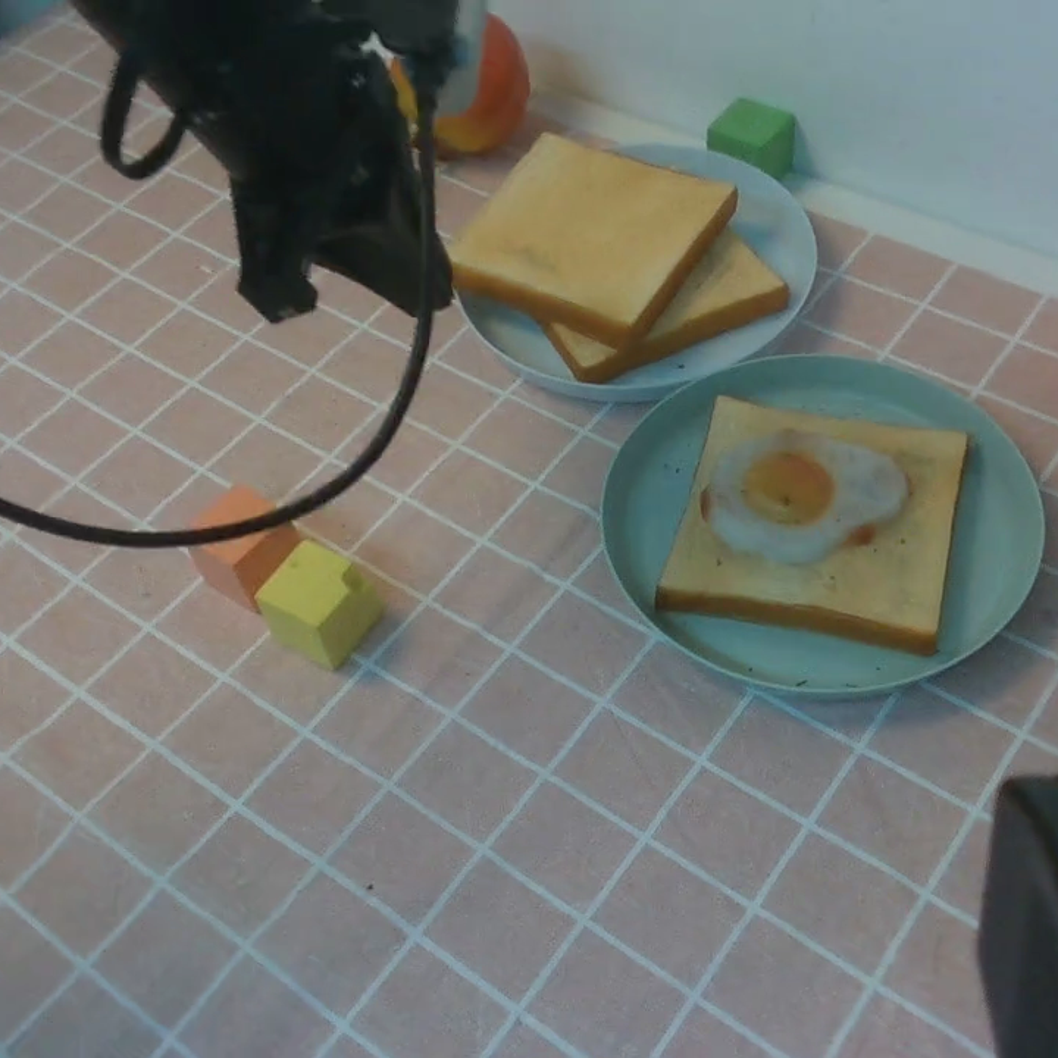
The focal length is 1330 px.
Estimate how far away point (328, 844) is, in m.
0.526
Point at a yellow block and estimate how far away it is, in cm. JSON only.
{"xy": [318, 603], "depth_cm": 55.5}
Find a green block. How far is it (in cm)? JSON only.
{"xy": [751, 134], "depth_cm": 72.6}
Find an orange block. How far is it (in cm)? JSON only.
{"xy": [227, 565], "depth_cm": 57.5}
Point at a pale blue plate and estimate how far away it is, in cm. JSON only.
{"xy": [782, 221], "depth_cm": 70.9}
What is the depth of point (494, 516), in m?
0.622
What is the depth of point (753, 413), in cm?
62.0
